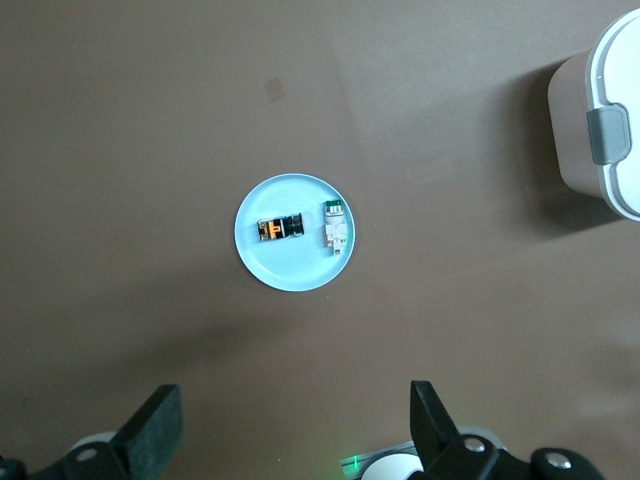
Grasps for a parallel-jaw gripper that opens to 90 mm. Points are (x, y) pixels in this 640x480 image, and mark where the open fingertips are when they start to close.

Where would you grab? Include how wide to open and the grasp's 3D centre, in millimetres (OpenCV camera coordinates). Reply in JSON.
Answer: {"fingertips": [[280, 209], [283, 241]], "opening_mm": 50, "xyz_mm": [-63, -28, 596]}

